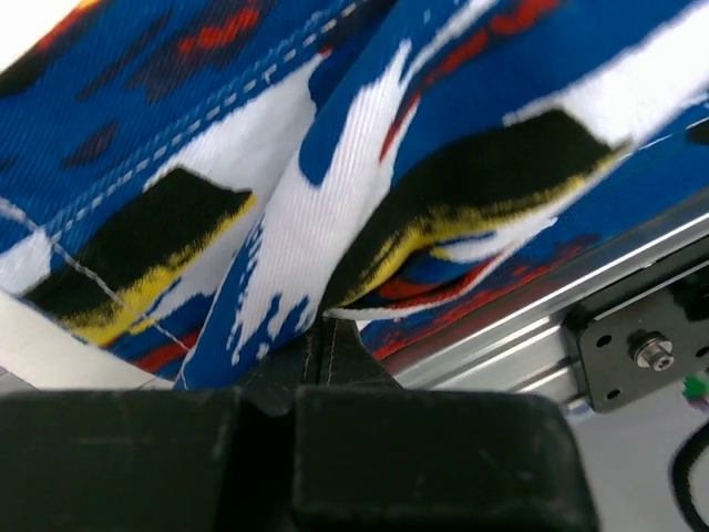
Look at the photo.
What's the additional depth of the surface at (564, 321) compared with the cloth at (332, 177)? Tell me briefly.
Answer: By about 0.069 metres.
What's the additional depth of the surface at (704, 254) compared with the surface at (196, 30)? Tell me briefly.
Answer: By about 0.070 metres.
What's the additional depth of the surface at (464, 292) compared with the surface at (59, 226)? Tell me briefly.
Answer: By about 0.028 metres.
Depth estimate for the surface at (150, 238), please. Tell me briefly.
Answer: It's 0.110 metres away.
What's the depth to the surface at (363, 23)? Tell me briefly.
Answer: 0.092 metres.
